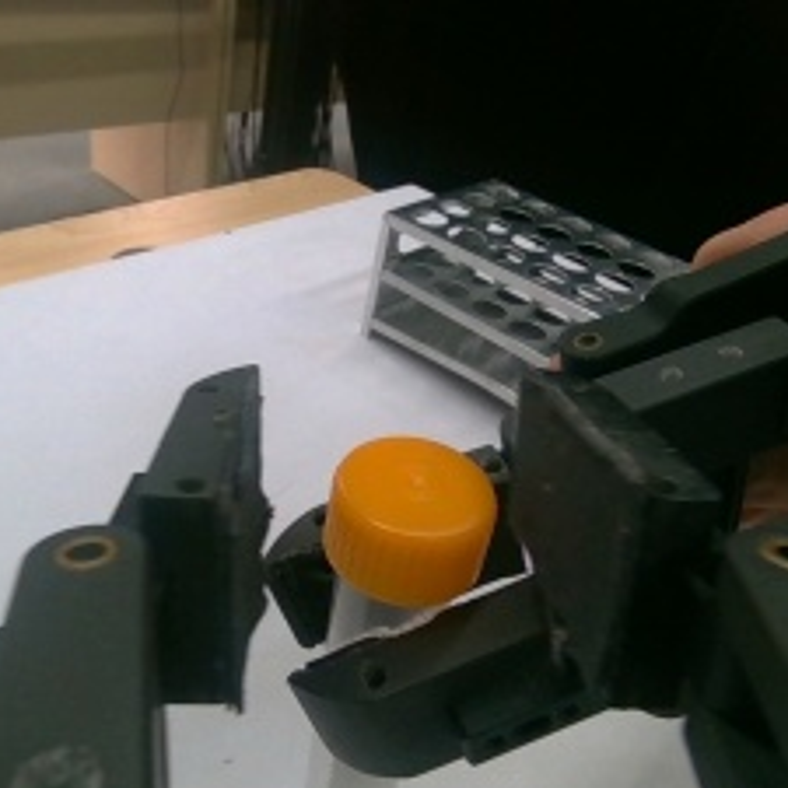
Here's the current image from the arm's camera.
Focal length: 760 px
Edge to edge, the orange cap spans 2.0 cm.
